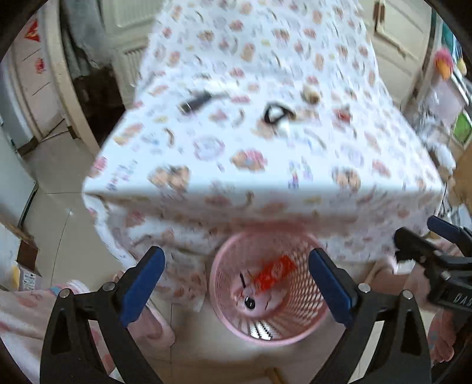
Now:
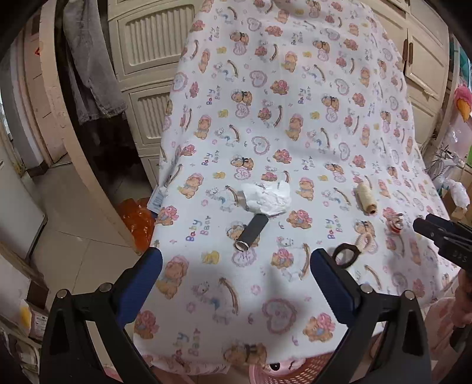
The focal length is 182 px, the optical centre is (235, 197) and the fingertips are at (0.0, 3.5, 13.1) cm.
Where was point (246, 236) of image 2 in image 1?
[190, 104]
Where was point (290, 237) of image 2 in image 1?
[229, 107]
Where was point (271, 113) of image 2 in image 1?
[229, 45]
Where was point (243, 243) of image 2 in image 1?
[186, 106]
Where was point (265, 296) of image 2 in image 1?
[198, 136]
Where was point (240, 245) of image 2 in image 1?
[184, 107]
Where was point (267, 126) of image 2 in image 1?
[225, 55]
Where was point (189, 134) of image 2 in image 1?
[162, 64]
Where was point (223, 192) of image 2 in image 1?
[182, 91]
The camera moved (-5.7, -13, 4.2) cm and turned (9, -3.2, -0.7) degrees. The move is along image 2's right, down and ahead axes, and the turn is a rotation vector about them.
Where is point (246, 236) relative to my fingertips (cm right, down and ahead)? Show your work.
In image 1: (190, 104)
Lens distortion: too large to triangulate
Depth by eye ~ 18.7 cm
Right of the camera = (x - centre x) * depth / focal length = (246 - 235) * 18.7 / 182 = 1.1 cm
Down from the camera = (y - centre y) * depth / focal length = (236 - 197) * 18.7 / 182 = 4.0 cm
From the fingertips = (right, down, depth) - fingertips = (1.1, 4.0, 18.7) - (0.0, 3.5, 13.1) = (1.1, 0.5, 5.6) cm
Is that point where the fingertips would close? no
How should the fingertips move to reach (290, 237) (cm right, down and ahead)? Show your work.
In image 1: (229, 107)
Lens distortion: too large to triangulate
Depth by eye ~ 19.7 cm
Right of the camera ~ 6.3 cm
Down from the camera ~ 4.6 cm
From the fingertips = (right, down, depth) - fingertips = (6.3, 4.6, 19.7) - (0.0, 3.5, 13.1) = (6.3, 1.1, 6.6) cm
Is that point where the fingertips would close? no
